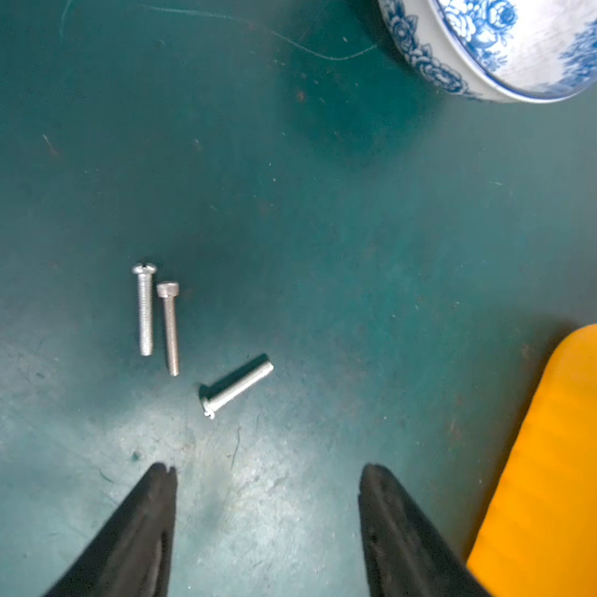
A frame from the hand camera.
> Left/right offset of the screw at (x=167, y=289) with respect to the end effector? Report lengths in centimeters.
For the screw at (x=167, y=289): 3.9 cm to the left.
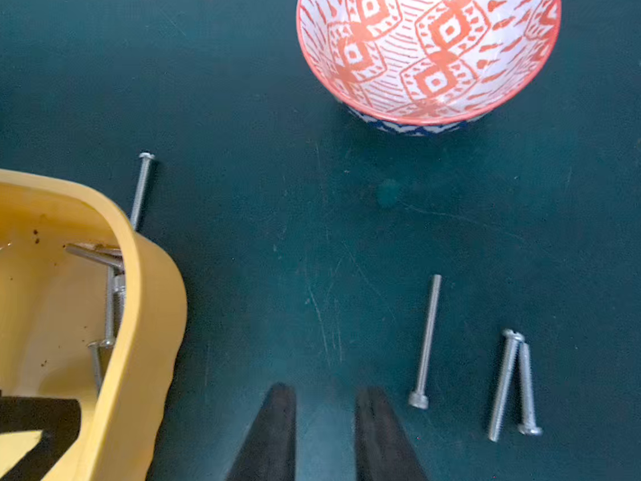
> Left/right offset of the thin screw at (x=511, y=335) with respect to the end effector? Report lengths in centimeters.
For the thin screw at (x=511, y=335): 8.9 cm to the right.
